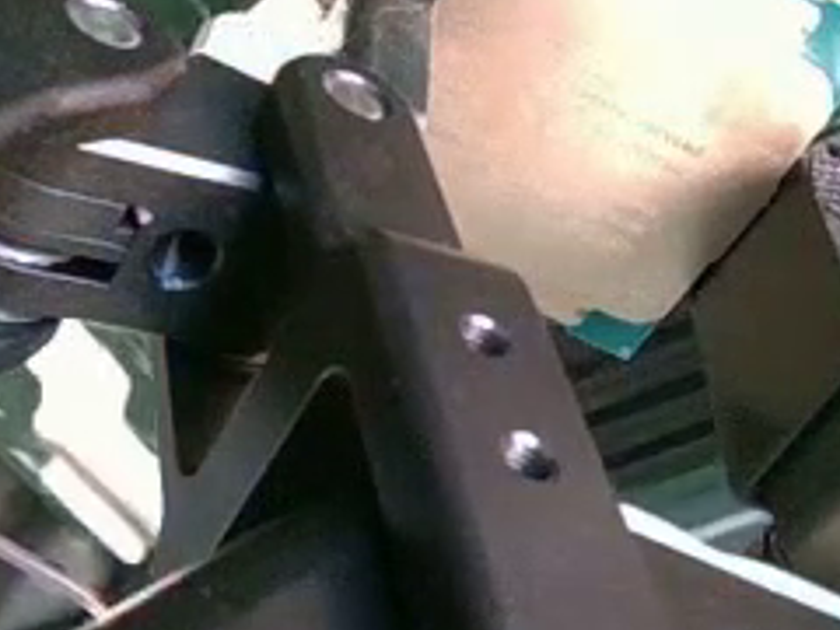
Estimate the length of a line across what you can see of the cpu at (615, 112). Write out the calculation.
True size ≈ 4.3 cm
Edges: (431, 8), (769, 200)
Apparent size = √((769 - 431)² + (200 - 8)²) = 389 px
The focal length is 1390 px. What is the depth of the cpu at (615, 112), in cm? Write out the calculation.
Depth = focal length · true size / apparent size = 1390 · 4.3 / 389 = 15.4 cm
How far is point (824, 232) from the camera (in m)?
0.140
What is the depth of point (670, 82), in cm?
14.5
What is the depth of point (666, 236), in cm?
15.5
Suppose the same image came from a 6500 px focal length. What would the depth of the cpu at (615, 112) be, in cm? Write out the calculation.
Depth = focal length · true size / apparent size = 6500 · 4.3 / 389 = 71.9 cm
